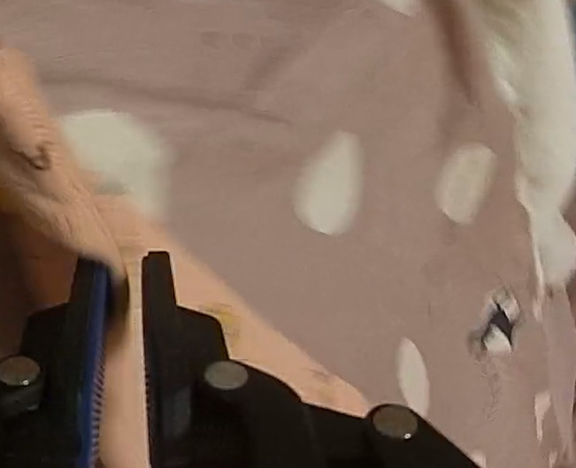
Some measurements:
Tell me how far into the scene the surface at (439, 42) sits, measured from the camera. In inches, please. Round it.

Approximately 17 in

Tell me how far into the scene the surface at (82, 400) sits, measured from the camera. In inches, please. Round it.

Approximately 3 in

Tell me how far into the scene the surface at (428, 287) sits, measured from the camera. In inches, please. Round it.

Approximately 19 in

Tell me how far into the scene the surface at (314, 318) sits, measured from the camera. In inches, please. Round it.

Approximately 13 in

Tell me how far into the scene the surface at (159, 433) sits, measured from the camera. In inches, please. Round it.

Approximately 3 in

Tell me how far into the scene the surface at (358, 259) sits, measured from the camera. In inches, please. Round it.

Approximately 16 in

